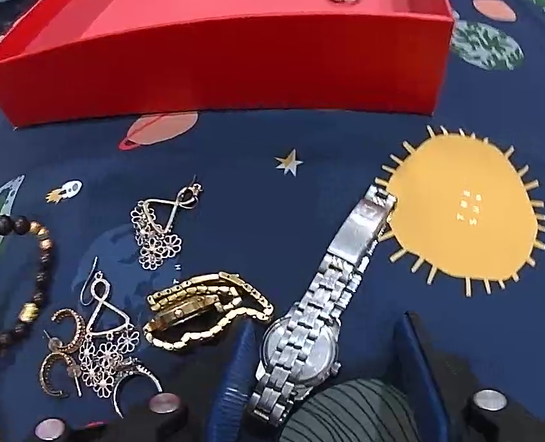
(1) Which is at less depth: point (433,381) or point (305,432)? Return JSON.
Solution: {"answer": "point (433,381)"}
(2) Calculate the distance from point (129,234) to point (281,338). (Unit: centimeters) Return JSON.
Solution: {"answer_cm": 7.6}
(3) What's the straight distance from point (305,432) over to point (32,325), in centimeters? Return JSON.
Solution: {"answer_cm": 11.6}
(4) Say how far point (433,381) is from point (8,113). (Unit: centimeters) Return JSON.
Solution: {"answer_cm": 24.8}
